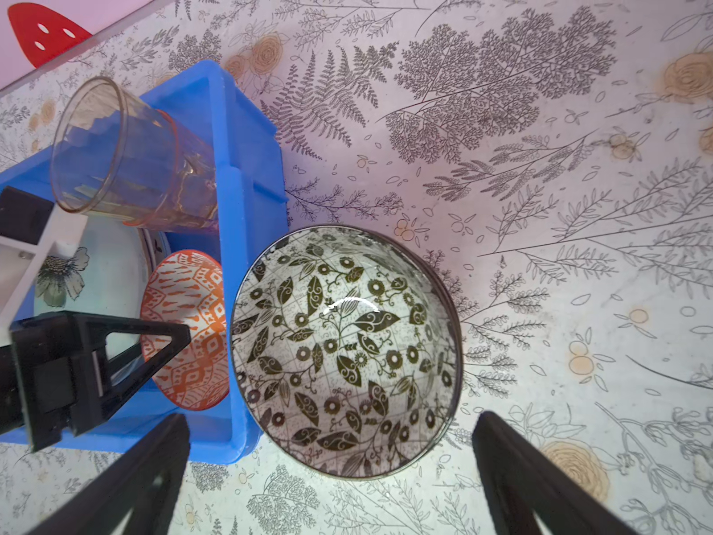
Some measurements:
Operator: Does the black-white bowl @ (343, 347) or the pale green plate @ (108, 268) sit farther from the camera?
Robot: The pale green plate, it's more distant.
